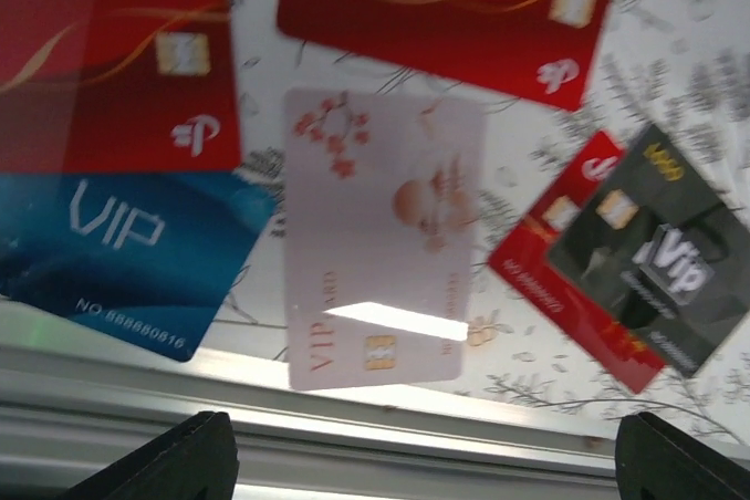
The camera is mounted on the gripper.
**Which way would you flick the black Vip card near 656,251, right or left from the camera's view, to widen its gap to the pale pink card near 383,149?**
Right

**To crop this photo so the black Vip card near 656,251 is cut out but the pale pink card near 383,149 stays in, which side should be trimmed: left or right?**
Right

